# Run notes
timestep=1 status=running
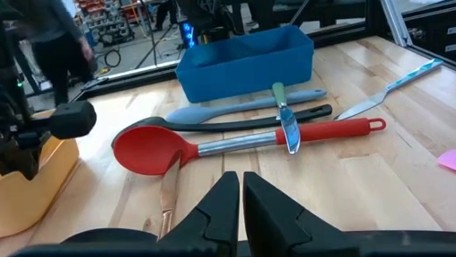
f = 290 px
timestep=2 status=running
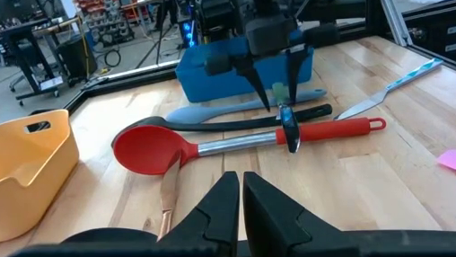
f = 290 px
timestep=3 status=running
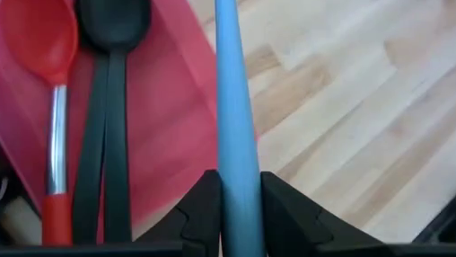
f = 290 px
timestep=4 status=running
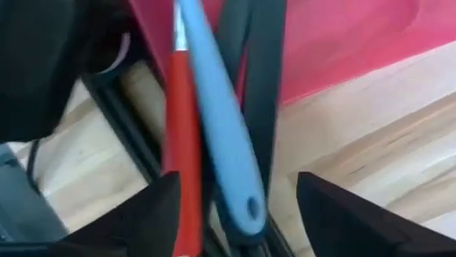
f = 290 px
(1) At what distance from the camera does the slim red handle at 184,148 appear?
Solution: 0.158 metres
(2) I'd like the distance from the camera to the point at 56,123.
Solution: 0.132 metres
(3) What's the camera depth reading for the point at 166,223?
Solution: 0.083 metres
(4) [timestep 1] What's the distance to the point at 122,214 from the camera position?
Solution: 0.325 metres
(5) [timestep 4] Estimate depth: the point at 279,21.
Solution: 0.162 metres
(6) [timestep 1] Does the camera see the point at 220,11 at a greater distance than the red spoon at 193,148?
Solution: Yes
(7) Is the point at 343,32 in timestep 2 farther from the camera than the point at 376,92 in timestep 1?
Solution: Yes
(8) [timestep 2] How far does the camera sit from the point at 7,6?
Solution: 3.359 metres
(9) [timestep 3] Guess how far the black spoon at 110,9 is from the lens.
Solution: 0.272 metres
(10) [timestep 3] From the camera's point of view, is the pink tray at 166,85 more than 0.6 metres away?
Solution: No
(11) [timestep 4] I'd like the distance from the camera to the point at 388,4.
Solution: 0.215 metres
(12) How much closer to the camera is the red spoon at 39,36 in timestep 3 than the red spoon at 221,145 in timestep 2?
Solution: 0.120 metres
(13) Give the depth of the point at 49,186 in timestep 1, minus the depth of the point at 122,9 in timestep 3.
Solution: 0.085 metres
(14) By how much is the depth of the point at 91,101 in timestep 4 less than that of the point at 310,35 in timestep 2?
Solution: 0.137 metres
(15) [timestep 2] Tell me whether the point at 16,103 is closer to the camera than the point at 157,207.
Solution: No
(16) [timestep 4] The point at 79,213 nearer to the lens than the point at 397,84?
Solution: No
